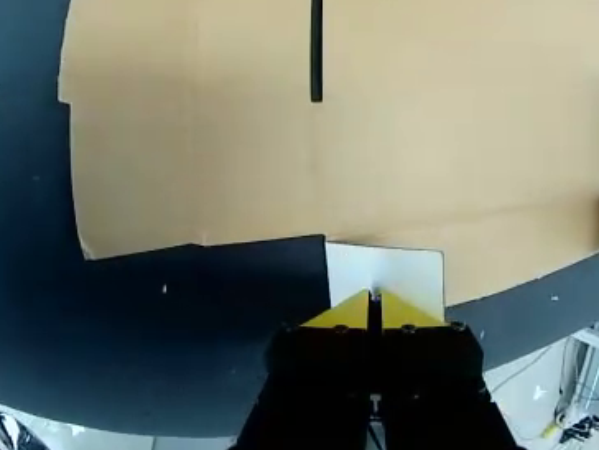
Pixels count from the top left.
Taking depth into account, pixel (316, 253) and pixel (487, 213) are seventy-four millimetres apart.
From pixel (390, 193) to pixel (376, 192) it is six millimetres.
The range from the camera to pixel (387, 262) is one hundred nine millimetres.
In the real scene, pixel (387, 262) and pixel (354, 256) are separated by eleven millimetres, point to point.
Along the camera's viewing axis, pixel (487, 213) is one hundred thirty millimetres out.
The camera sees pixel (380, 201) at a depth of one hundred twenty-two millimetres.
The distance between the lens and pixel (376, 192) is one hundred twenty-one millimetres.
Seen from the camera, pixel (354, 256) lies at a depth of one hundred fifteen millimetres.
